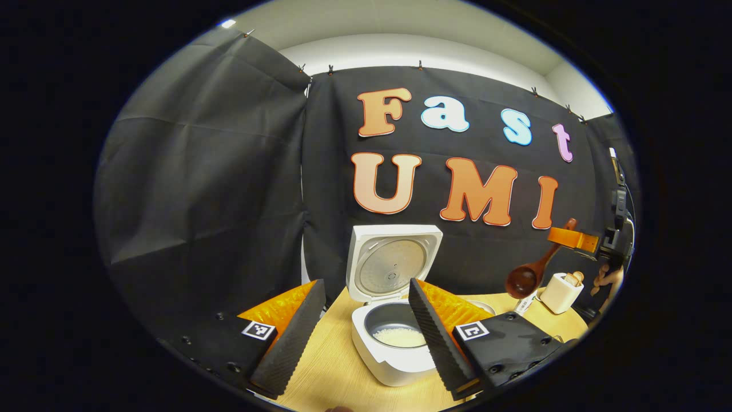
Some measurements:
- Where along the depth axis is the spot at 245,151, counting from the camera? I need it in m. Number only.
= 0.563
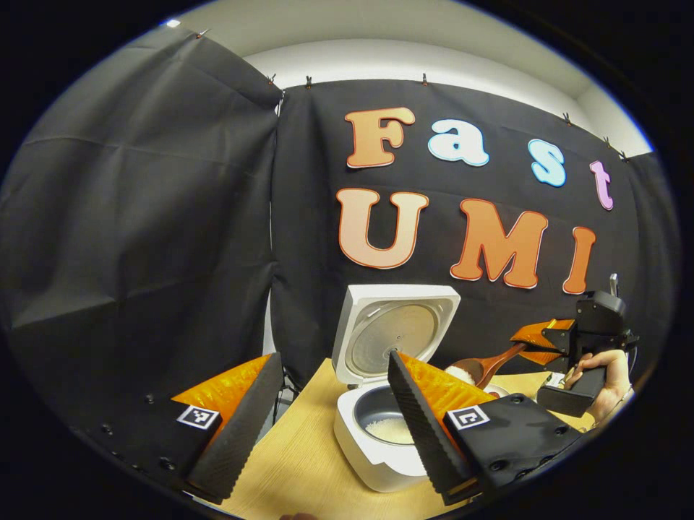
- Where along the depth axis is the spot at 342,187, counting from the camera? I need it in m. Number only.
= 0.870
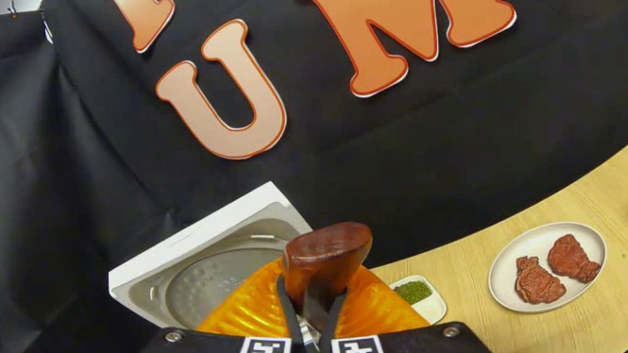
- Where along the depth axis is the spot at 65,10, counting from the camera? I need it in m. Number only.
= 0.645
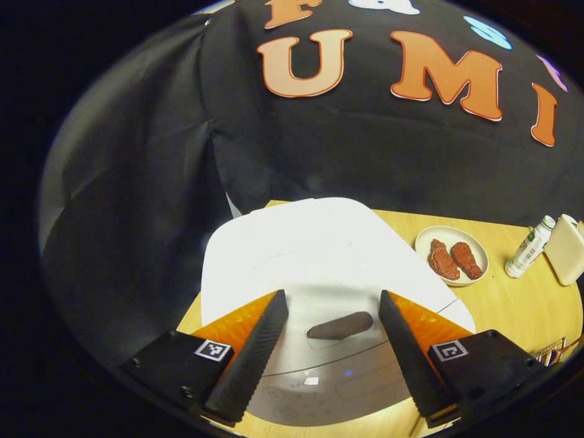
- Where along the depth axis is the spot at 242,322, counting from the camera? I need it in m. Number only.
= 0.109
